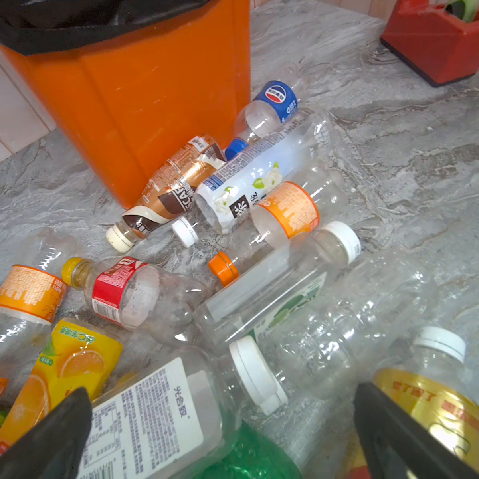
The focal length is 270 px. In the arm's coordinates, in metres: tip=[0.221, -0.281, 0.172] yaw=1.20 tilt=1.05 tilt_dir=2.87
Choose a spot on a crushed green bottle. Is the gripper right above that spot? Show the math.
Crushed green bottle: pixel (241, 463)
Spot straight below the gripper: (248, 419)
Offset right in the picture ≈ -0.005 m
Offset up in the picture ≈ -0.025 m
Picture right, in the arm's axes = (cos(yaw), sin(yaw)) = (cos(1.20), sin(1.20)) = (0.362, 0.932)
Picture up, in the arm's axes = (-sin(yaw), cos(yaw)) = (-0.932, 0.362)
Move = offset right × picture right + offset up × picture up = -0.005 × (0.362, 0.932) + (-0.025) × (-0.932, 0.362) = (0.021, -0.014) m
Goal = tip + move = (0.221, -0.281) + (0.021, -0.014) = (0.242, -0.295) m
Distance to move = √(0.021² + (-0.014)²) = 0.025 m
Lined up (within 0.02 m)? 0.025 ≥ 0.02, so no
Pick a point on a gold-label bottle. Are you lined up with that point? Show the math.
Gold-label bottle: pixel (427, 410)
Spot straight below the gripper: (248, 419)
Offset right in the picture ≈ 0.111 m
Offset up in the picture ≈ 0.001 m
Picture right, in the arm's axes = (cos(yaw), sin(yaw)) = (cos(1.20), sin(1.20)) = (0.362, 0.932)
Picture up, in the arm's axes = (-sin(yaw), cos(yaw)) = (-0.932, 0.362)
Move = offset right × picture right + offset up × picture up = 0.111 × (0.362, 0.932) + 0.001 × (-0.932, 0.362) = (0.039, 0.104) m
Goal = tip + move = (0.221, -0.281) + (0.039, 0.104) = (0.260, -0.177) m
Distance to move = √(0.039² + 0.104²) = 0.111 m
Lined up (within 0.02 m)? 0.111 ≥ 0.02, so no
